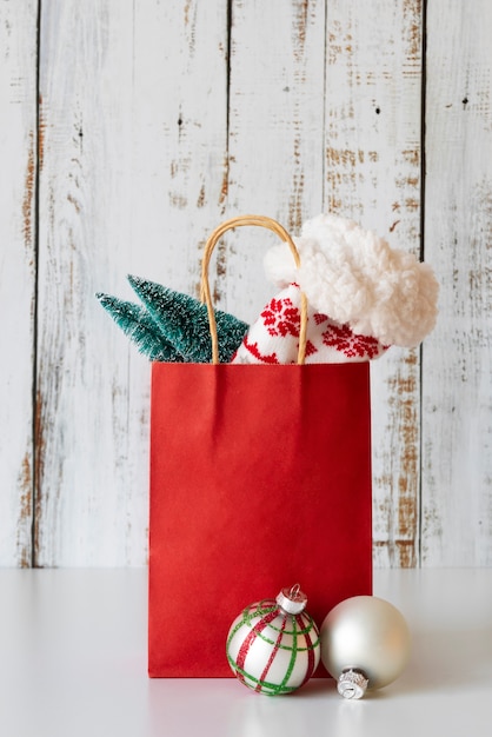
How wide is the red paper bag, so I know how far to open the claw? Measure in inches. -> 6.2
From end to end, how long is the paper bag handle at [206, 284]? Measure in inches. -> 4.2
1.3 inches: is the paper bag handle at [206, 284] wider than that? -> yes
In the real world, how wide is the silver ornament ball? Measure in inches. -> 2.3
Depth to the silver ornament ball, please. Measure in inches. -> 32.3
